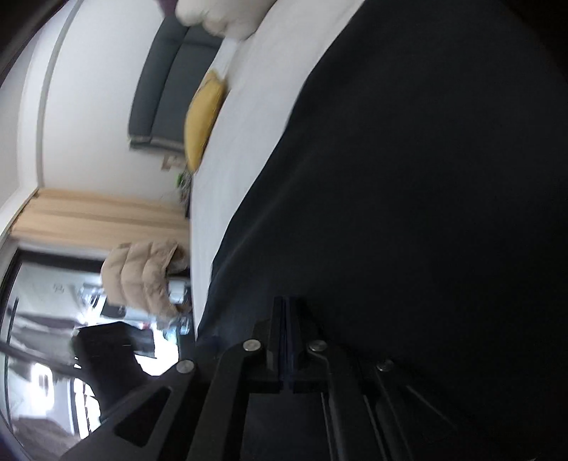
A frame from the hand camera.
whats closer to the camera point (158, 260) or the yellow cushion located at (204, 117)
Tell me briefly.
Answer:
The yellow cushion located at (204, 117) is the nearer one.
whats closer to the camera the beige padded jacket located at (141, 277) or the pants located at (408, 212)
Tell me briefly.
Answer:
The pants is the nearer one.
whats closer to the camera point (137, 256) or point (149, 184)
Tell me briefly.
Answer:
Point (137, 256) is the nearer one.
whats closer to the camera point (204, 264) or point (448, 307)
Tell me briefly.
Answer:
Point (448, 307) is the nearer one.
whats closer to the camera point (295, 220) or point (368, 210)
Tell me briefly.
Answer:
Point (368, 210) is the nearer one.
